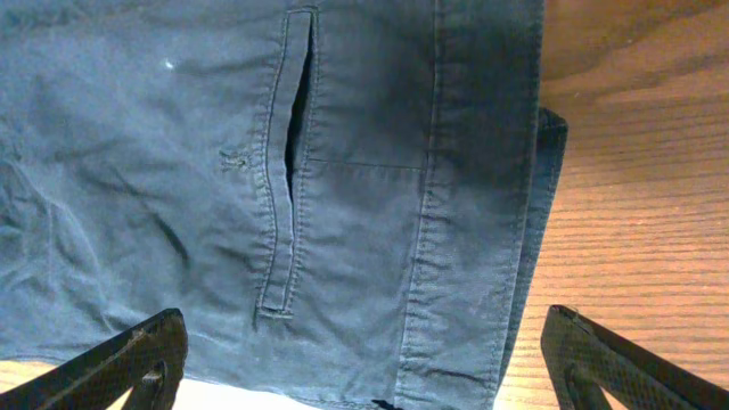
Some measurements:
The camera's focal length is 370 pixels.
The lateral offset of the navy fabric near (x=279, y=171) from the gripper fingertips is 1.8in left.
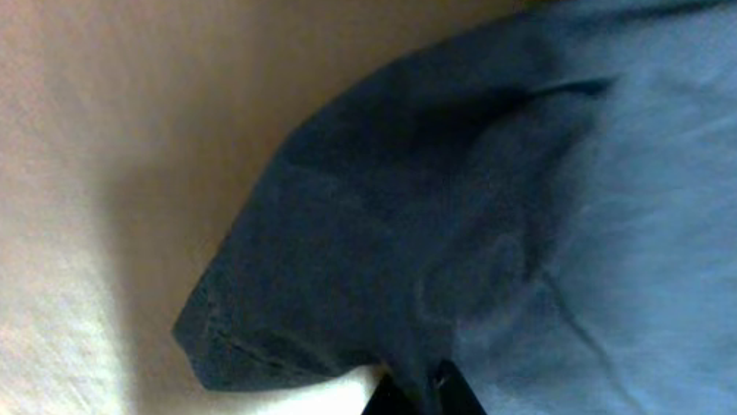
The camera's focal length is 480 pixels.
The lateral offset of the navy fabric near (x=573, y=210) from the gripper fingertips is 1.4in right.
